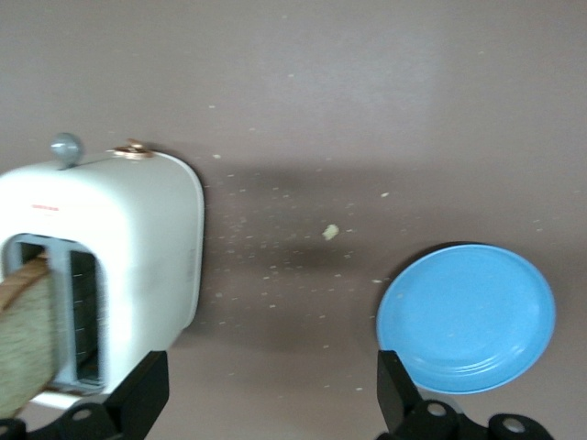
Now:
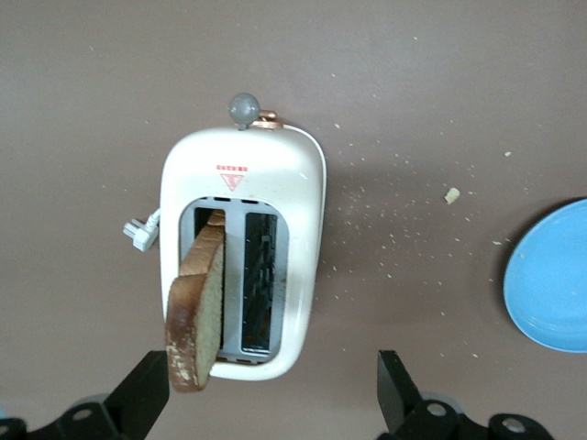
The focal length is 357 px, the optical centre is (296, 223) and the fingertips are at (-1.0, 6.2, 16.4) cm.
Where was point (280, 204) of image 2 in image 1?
[94, 245]
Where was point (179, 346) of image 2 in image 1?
out of view
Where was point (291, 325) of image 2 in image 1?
[116, 360]
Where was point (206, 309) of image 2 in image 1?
[6, 346]
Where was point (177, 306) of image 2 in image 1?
out of view
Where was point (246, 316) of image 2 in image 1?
[84, 347]
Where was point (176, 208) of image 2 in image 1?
out of view
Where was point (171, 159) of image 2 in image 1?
out of view
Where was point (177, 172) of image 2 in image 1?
out of view
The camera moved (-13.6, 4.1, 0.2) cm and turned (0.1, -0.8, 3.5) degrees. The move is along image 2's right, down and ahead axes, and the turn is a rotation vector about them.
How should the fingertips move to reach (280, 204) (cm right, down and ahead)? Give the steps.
In image 1: (94, 245)
Lens distortion: small
Without the rotation = (94, 245) rotated by (-0.1, 0.8, -3.5) degrees = (102, 257)
Shift in x = 102 − 280 = -178 px
Pixels from centre = 102 − 296 = -194 px
Depth = (focal length × move right − pixels from centre × move ahead) ÷ shift = (357 × (-13.6) − (-194) × 0.2) ÷ (-178) = (-4855.2 − (-38.8)) ÷ (-178) = -4816.4 ÷ (-178) = 27.1 cm
Right of the camera = (x − centre x) × depth ÷ focal length = (280 − 296) × 27.1 ÷ 357 = -1.2 cm
Down from the camera = (y − centre y) × depth ÷ focal length = (204 − 223) × 27.1 ÷ 357 = -1.4 cm
From the fingertips = (right, down, depth) − fingertips = (-1.2, -1.4, 27.1) − (-1.0, 6.2, 16.4) = (-0.2, -7.6, 10.7) cm
Is that point where the fingertips would close? no
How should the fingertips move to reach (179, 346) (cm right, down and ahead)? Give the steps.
In image 1: out of view, so can't triangulate
Estimated depth ≈ 22.4 cm
Right of the camera = (x − centre x) × depth ÷ focal length = (179 − 296) × 22.4 ÷ 357 = -7.3 cm
Down from the camera = (y − centre y) × depth ÷ focal length = (346 − 223) × 22.4 ÷ 357 = 7.7 cm
From the fingertips = (right, down, depth) − fingertips = (-7.3, 7.7, 22.4) − (-1.0, 6.2, 16.4) = (-6.3, 1.5, 6.0) cm
Is that point where the fingertips would close? no
